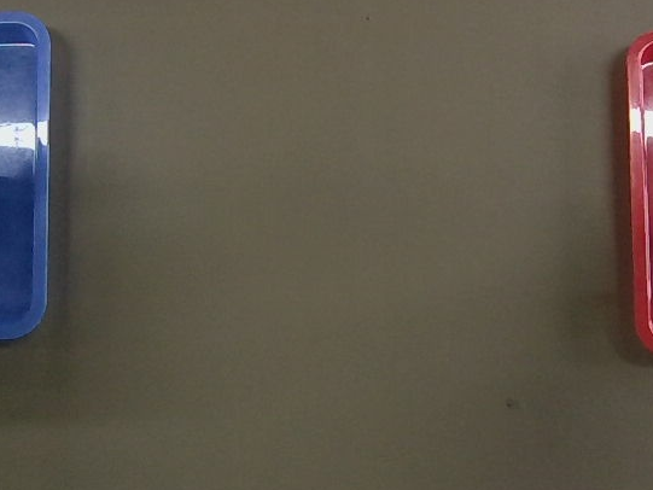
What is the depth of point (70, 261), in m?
0.849
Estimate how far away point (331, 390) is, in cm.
83.8
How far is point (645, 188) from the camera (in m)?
0.842
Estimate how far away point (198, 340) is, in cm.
84.3
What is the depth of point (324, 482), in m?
0.825
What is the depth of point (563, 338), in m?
0.843
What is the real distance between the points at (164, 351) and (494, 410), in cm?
34.0
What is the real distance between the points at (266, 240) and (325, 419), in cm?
19.1
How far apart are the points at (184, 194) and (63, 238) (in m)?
0.130
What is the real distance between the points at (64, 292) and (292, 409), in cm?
26.2
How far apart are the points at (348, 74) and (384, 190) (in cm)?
13.0
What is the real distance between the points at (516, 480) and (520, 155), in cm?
33.0
